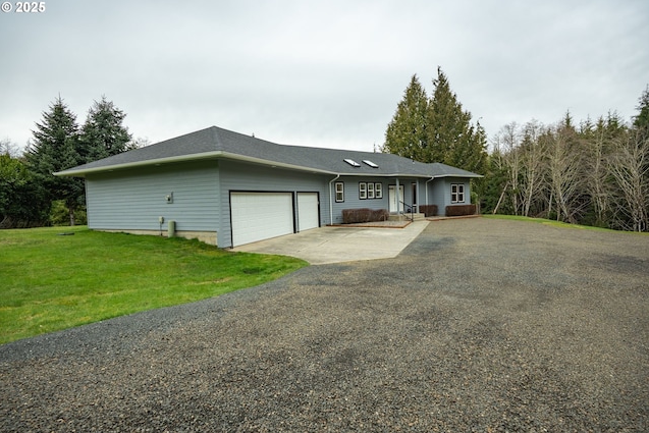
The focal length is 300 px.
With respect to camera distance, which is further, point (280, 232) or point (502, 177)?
point (502, 177)

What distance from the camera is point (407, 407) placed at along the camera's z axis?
2279 mm

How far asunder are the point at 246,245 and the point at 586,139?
29875mm

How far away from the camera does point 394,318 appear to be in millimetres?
4050

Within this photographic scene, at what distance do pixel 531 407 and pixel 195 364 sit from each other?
113 inches

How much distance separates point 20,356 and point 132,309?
1443 millimetres

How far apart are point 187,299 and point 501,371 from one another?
4512mm

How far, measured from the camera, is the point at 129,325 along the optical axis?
12.9 feet

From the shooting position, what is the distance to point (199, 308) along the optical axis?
4.59m

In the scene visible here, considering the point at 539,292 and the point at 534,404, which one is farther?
the point at 539,292

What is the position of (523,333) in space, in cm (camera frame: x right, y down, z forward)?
(232, 137, 356)

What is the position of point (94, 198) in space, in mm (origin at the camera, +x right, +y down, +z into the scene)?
(-10042, -805, 13299)

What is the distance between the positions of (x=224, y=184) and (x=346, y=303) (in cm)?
689

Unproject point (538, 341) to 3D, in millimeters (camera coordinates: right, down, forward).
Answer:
(2354, 1377, 3346)

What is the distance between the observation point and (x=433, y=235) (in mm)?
12508

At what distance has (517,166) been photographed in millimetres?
27093

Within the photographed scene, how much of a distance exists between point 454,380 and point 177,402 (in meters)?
2.27

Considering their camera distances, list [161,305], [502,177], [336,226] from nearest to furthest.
[161,305] < [336,226] < [502,177]

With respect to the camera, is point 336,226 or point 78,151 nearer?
point 336,226

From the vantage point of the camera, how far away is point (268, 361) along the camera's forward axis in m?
2.98

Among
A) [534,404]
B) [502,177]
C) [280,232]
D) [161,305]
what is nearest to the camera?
[534,404]

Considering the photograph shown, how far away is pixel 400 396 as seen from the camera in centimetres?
240

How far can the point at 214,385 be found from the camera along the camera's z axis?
2573 millimetres
